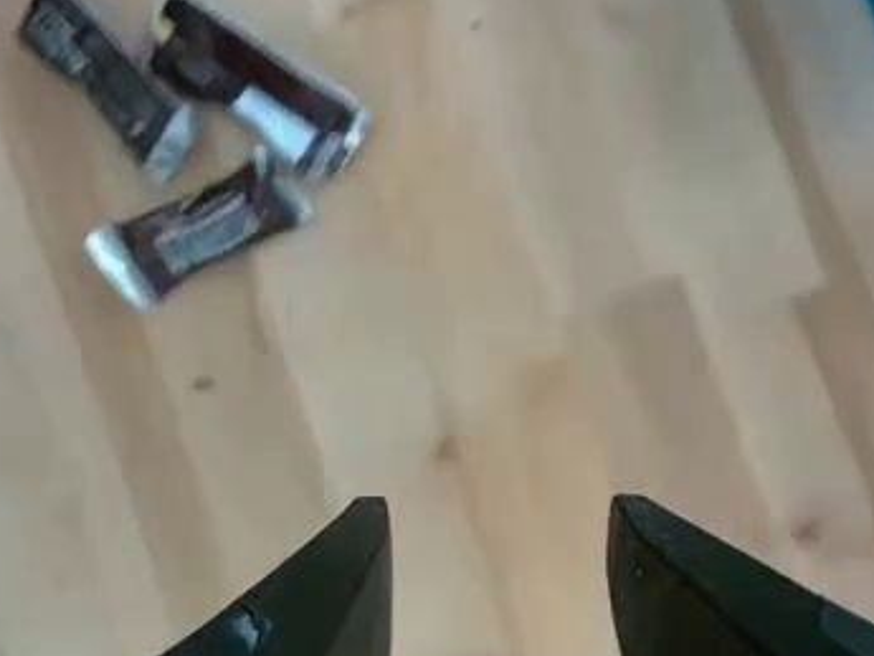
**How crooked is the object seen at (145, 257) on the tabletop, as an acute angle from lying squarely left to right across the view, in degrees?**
28°

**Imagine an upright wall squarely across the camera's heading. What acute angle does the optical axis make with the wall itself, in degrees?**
8°

